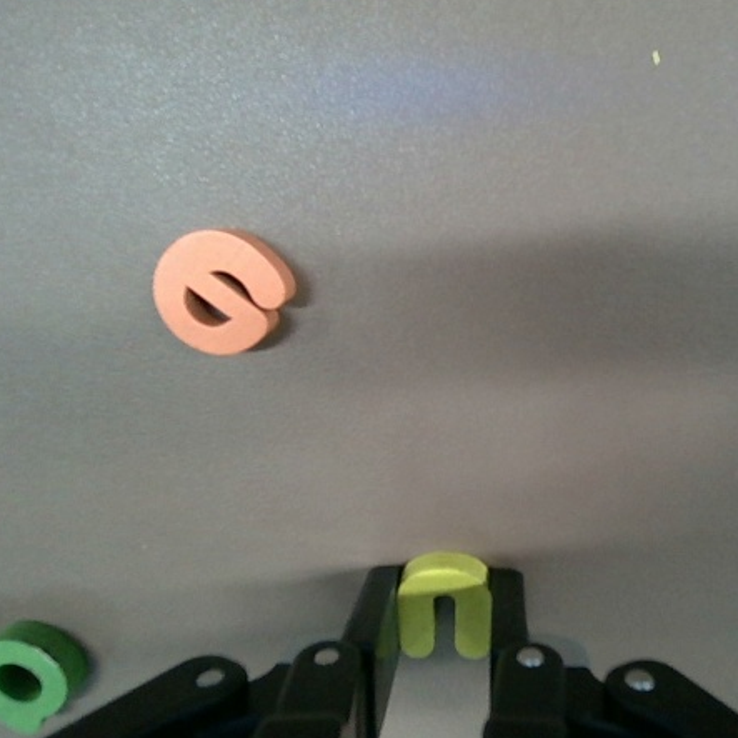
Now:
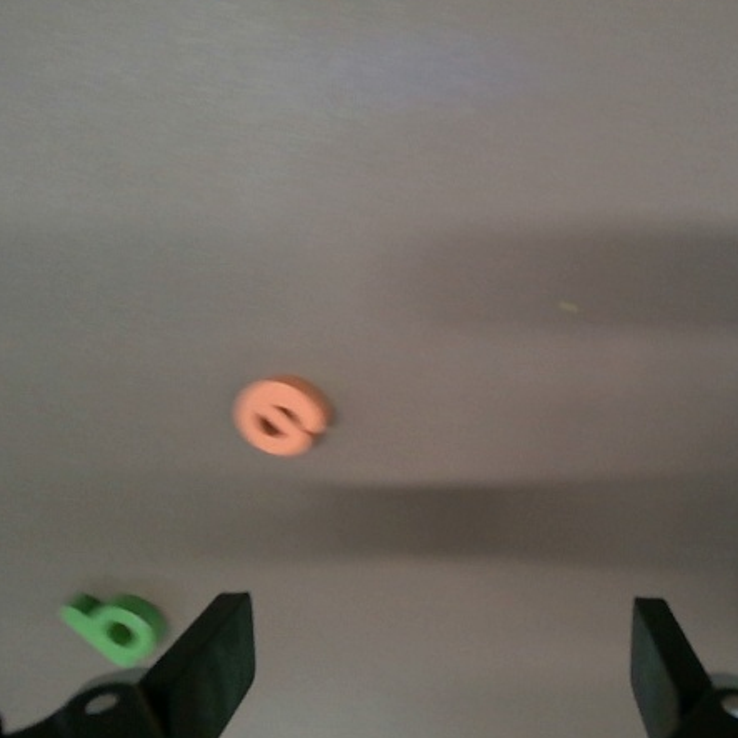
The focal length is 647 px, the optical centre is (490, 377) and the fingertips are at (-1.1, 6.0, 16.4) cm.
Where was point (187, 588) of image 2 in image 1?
[121, 602]
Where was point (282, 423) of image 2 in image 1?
[225, 299]
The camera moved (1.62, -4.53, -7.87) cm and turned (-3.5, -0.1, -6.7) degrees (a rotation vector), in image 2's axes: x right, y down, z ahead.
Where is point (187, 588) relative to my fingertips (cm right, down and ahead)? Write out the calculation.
In image 1: (121, 602)
Lens distortion: small
Without the rotation = (121, 602) rotated by (3.5, 0.1, 6.7) degrees = (108, 515)
Disparity in x = 108 - 187 = -79 px
Pixels from centre = 108 - 490 = -382 px
Depth = (focal length · move right - pixels from centre · move ahead) / disparity = (647 · 1.62 - (-382) · (-7.87)) / (-79) = (1048.14 - 3006.34) / (-79) = -1958.2 / (-79) = 24.8 cm
Right of the camera = (x - centre x) · depth / focal length = (187 - 490) · 24.8 / 647 = -11.6 cm
Down from the camera = (y - centre y) · depth / focal length = (588 - 377) · 24.8 / 647 = 8.1 cm
From the fingertips = (right, down, depth) - fingertips = (-11.6, 8.1, 24.8) - (-1.1, 6.0, 16.4) = (-10.5, 2.1, 8.4) cm
If I closed now, would that point be between the fingertips? no
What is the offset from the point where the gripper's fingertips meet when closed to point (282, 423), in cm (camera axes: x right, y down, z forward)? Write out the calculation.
In image 1: (225, 299)
Lens distortion: small
Without the rotation = (225, 299) rotated by (3.5, 0.1, 6.7) degrees = (237, 228)
Disparity in y = 228 - 423 = -195 px
Pixels from centre = 228 - 377 = -149 px
Depth = (focal length · move down - pixels from centre · move ahead) / disparity = (647 · (-4.53) - (-149) · (-7.87)) / (-195) = (-2930.91 - 1172.63) / (-195) = -4103.54 / (-195) = 21.0 cm
Right of the camera = (x - centre x) · depth / focal length = (282 - 490) · 21.0 / 647 = -6.8 cm
Down from the camera = (y - centre y) · depth / focal length = (423 - 377) · 21.0 / 647 = 1.5 cm
From the fingertips = (right, down, depth) - fingertips = (-6.8, 1.5, 21.0) - (-1.1, 6.0, 16.4) = (-5.7, -4.5, 4.6) cm
If I closed now, would that point be between the fingertips? no
